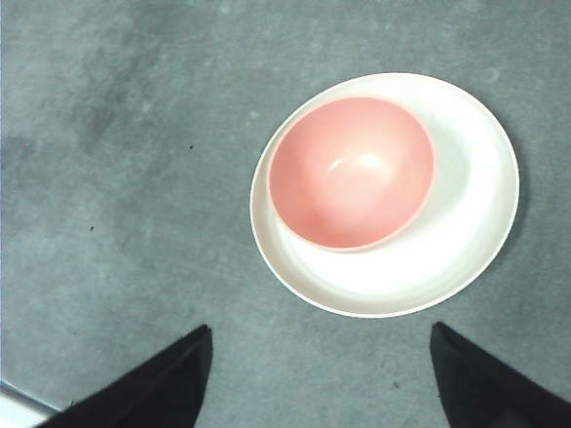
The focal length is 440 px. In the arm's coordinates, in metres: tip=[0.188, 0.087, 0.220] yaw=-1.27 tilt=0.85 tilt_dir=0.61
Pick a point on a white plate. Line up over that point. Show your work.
White plate: at (401, 277)
Going straight down, the gripper lands at: (414, 394)
Gap right in the picture ≈ -0.001 m
Gap up in the picture ≈ 0.080 m
Picture right, in the arm's axes = (cos(yaw), sin(yaw)) = (cos(-1.27), sin(-1.27)) = (0.296, -0.955)
Picture up, in the arm's axes = (-sin(yaw), cos(yaw)) = (0.955, 0.296)
Move = gap right · picture right + gap up · picture up = -0.001 · (0.296, -0.955) + 0.080 · (0.955, 0.296) = (0.076, 0.025) m
Goal = tip + move = (0.188, 0.087) + (0.076, 0.025) = (0.264, 0.112) m
Length of the move = √(0.076² + 0.025²) = 0.080 m
Lined up before the move (within 0.02 m)? 0.080 ≥ 0.02, so no
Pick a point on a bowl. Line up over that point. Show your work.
Bowl: at (352, 166)
Going straight down, the gripper lands at: (414, 394)
Gap right in the picture ≈ -0.035 m
Gap up in the picture ≈ 0.178 m
Picture right, in the arm's axes = (cos(yaw), sin(yaw)) = (cos(-1.27), sin(-1.27)) = (0.296, -0.955)
Picture up, in the arm's axes = (-sin(yaw), cos(yaw)) = (0.955, 0.296)
Move = gap right · picture right + gap up · picture up = -0.035 · (0.296, -0.955) + 0.178 · (0.955, 0.296) = (0.160, 0.086) m
Goal = tip + move = (0.188, 0.087) + (0.160, 0.086) = (0.348, 0.173) m
Length of the move = √(0.160² + 0.086²) = 0.182 m
Lined up before the move (within 0.02 m)? 0.182 ≥ 0.02, so no
